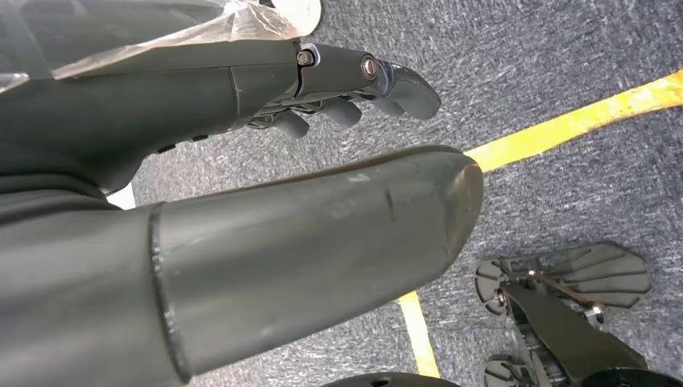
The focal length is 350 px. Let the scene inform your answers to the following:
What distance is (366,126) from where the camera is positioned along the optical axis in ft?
2.444

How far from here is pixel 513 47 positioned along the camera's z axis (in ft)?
1.851

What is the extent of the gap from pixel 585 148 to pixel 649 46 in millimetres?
150

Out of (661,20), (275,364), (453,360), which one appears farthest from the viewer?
(275,364)

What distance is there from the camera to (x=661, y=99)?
459mm

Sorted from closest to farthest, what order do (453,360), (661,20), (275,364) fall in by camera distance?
(661,20), (453,360), (275,364)

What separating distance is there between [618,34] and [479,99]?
0.657 ft

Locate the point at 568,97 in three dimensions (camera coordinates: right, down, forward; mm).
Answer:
(342, -142, 521)

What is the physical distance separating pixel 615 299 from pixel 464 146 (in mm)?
314

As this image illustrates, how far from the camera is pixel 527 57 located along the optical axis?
55.3 centimetres

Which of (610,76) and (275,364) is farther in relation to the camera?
(275,364)

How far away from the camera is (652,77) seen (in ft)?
1.522

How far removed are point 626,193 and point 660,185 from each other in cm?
3.8

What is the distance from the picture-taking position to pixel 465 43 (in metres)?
0.610

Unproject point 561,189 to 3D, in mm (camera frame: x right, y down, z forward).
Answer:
(336, -1, 528)

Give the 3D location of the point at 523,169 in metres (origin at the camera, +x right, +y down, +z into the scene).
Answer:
(0.292, -0.034, 0.558)

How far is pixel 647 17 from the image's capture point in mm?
466

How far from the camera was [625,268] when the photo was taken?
1.535ft

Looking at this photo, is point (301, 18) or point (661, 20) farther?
point (301, 18)

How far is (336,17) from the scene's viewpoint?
77.5cm

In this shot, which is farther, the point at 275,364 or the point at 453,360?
the point at 275,364

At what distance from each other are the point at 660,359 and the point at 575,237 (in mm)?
188

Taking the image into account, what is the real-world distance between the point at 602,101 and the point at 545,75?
89 millimetres
